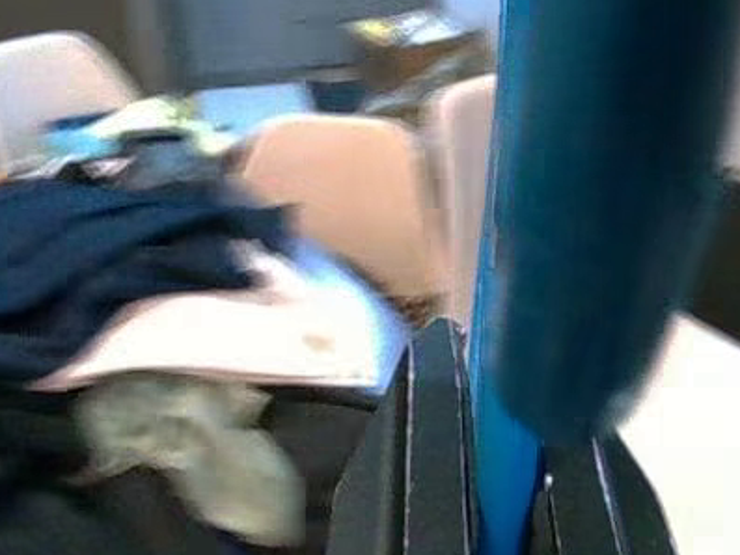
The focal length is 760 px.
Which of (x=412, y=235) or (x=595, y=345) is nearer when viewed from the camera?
(x=595, y=345)

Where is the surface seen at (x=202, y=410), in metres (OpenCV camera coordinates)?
(-0.082, 0.065, 0.387)

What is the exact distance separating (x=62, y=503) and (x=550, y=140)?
0.338 meters

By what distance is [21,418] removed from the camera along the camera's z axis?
13.93 inches

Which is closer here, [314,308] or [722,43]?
[722,43]

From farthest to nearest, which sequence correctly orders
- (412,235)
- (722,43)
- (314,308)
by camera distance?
(412,235) → (314,308) → (722,43)

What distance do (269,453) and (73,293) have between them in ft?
0.435

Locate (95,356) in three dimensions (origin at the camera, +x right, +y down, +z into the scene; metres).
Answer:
(-0.132, 0.038, 0.380)

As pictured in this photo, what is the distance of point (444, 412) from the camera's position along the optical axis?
0.082 m

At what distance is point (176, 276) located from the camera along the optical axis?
17.46 inches

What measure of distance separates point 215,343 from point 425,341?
1.078 ft

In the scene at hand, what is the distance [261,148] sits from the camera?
0.873 metres

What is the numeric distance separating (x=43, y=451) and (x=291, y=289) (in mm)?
181

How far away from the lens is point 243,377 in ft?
1.341

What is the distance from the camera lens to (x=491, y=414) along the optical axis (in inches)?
2.82

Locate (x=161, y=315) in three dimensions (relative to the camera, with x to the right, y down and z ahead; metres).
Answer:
(-0.109, 0.019, 0.412)

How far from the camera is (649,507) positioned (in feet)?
0.243

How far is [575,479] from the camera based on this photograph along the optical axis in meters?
0.074

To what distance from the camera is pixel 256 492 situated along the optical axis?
36.5cm

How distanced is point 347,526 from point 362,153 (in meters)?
0.805

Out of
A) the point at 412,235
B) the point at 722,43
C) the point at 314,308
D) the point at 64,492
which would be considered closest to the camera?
the point at 722,43

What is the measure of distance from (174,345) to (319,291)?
0.460 ft

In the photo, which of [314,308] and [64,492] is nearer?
[64,492]
